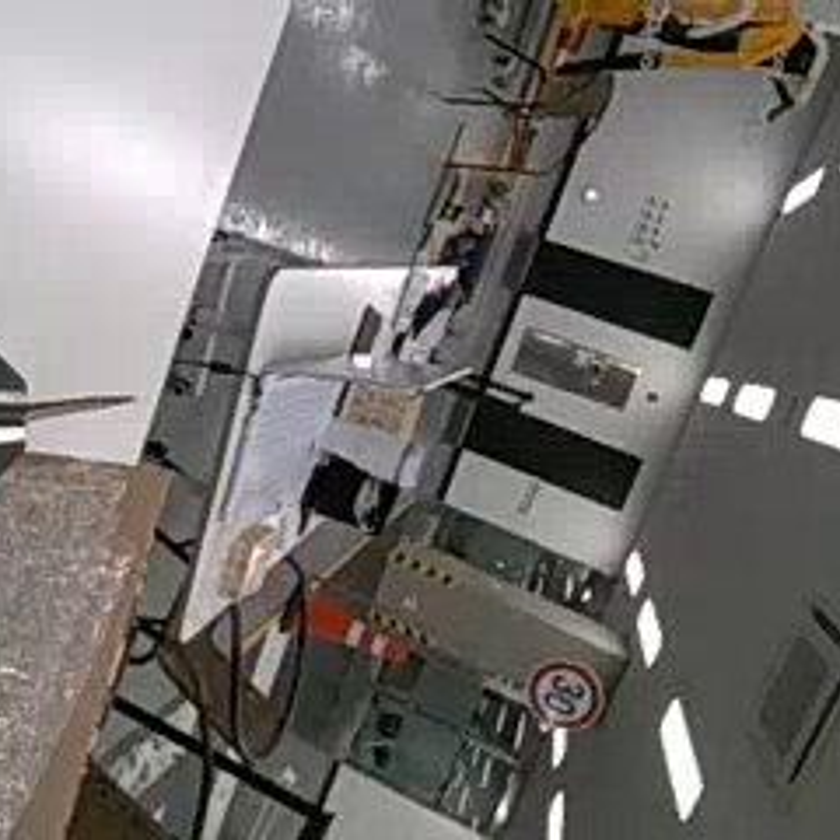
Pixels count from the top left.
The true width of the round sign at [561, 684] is 42 cm.
